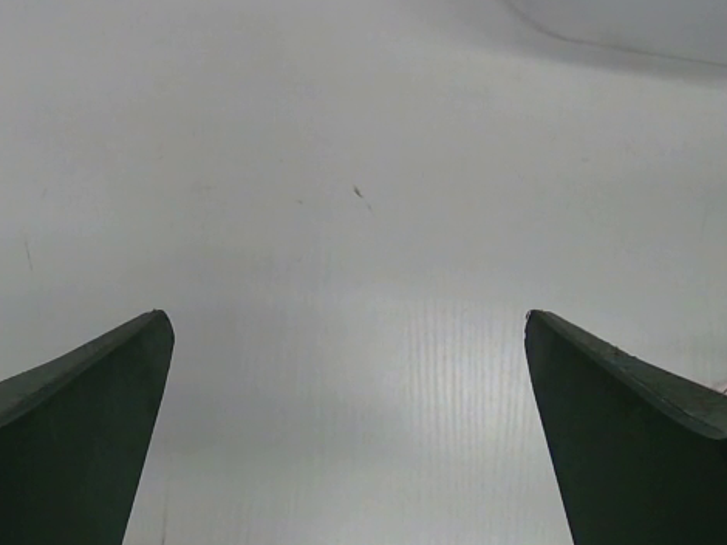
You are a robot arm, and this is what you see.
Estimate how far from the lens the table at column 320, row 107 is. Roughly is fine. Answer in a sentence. It's roughly 35 cm from the lens.
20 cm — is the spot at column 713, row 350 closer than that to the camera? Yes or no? no
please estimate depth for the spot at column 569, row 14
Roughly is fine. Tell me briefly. 33 cm.
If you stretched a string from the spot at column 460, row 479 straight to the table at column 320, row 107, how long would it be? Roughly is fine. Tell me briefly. Looks like 22 cm.
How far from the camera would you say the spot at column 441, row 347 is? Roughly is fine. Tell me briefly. Depth: 33 cm.
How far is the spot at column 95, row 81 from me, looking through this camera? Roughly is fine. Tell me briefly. 34 cm or so.
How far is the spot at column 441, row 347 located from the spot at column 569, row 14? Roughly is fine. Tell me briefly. approx 20 cm
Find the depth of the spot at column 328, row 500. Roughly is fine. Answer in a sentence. Its depth is about 32 cm.
